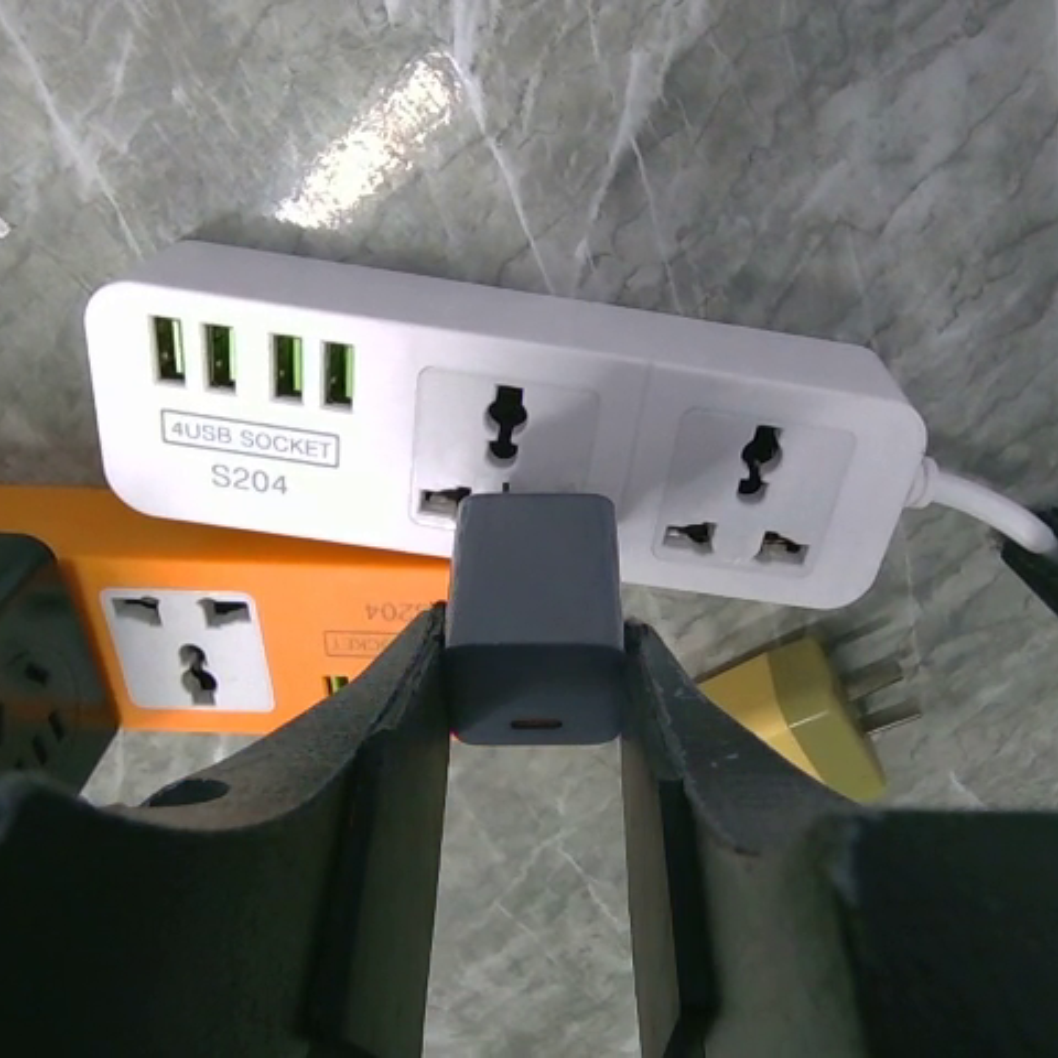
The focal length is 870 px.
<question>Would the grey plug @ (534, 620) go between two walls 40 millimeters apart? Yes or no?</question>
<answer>Yes.</answer>
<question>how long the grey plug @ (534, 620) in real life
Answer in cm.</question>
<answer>4.3 centimeters.</answer>
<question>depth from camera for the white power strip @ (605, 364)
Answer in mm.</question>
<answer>157 millimeters.</answer>
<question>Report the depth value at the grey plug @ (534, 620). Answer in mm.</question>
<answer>132 millimeters.</answer>
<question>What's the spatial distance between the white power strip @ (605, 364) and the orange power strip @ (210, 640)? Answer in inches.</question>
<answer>4.2 inches.</answer>
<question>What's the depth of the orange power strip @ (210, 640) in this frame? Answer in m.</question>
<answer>0.190 meters.</answer>
